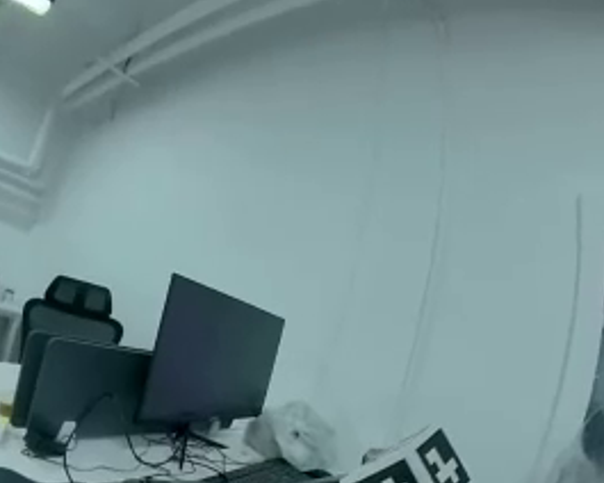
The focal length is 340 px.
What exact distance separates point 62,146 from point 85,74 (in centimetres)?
95.1

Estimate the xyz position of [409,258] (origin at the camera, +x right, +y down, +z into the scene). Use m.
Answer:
(0.406, 0.057, 1.407)

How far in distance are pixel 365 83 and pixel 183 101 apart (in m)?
1.317

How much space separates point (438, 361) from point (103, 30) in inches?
129.87

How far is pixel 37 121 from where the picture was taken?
2.592 meters

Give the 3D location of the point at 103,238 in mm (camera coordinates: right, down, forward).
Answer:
(-1412, -72, 2251)

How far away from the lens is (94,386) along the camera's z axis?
629 millimetres

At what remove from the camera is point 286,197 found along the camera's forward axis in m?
1.745

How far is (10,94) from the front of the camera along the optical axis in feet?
7.676

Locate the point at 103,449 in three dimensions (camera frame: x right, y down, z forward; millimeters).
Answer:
(-427, 491, 611)

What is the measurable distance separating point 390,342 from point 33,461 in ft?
3.964

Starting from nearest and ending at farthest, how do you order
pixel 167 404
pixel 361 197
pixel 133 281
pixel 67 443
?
pixel 67 443 → pixel 167 404 → pixel 361 197 → pixel 133 281

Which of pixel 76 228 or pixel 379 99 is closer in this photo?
pixel 379 99

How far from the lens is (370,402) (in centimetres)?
125.3

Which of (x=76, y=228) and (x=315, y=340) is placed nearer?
(x=315, y=340)

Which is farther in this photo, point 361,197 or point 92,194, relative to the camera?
point 92,194

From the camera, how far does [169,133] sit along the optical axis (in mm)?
2345

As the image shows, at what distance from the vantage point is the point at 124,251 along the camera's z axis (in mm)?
2099

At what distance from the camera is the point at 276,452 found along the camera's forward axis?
38.98 inches

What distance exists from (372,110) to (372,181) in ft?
1.241

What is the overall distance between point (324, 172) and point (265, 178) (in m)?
0.318

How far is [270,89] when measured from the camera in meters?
2.068

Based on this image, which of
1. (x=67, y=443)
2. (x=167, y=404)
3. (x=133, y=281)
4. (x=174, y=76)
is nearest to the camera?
(x=67, y=443)
